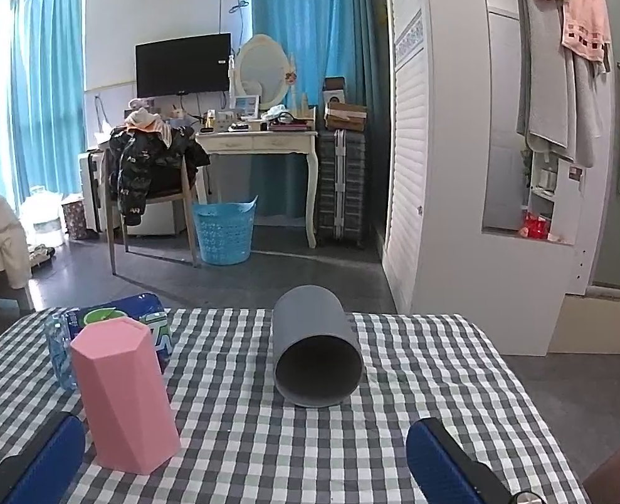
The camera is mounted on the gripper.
Can you estimate how far the blue drink bottle at 141,306 is from point 546,107?
1.22 m
The grey cup at 314,351 and the pink faceted cup at 126,399: which is further from the camera?
The grey cup
Tell me how far it is between the pink faceted cup at 126,399 and the grey cup at 314,351.
0.20 m
I need to know which of the blue drink bottle at 141,306 and point 491,325 is farther from the camera.
Point 491,325
quick check: point 373,66 or point 541,262 closer to cam?
Point 541,262
Depth to point 267,91, please.
2.46 m
How far from the camera would you say point 54,183 is?
2.93 m
